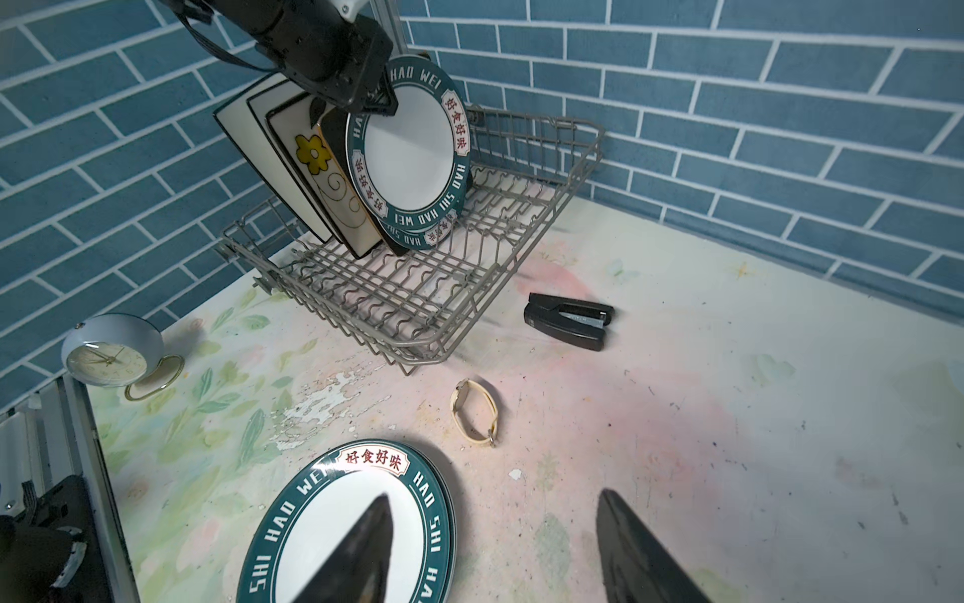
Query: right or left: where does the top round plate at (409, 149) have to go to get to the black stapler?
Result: right
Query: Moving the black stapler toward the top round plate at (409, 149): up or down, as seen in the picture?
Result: up
